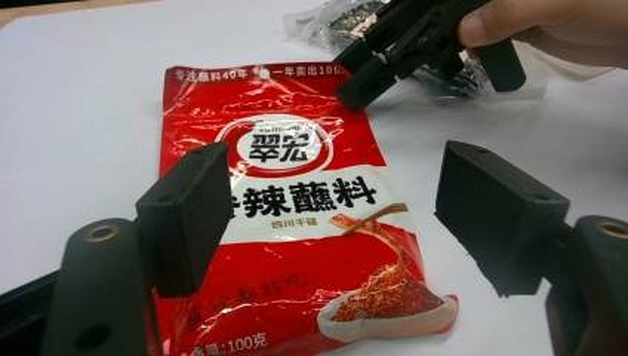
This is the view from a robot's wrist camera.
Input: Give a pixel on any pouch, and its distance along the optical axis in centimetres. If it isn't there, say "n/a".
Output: (296,223), 18.2 cm
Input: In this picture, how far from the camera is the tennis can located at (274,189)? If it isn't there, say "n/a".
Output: n/a
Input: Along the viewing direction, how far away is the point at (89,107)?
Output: The estimated depth of the point at (89,107) from the camera is 24.4 cm.
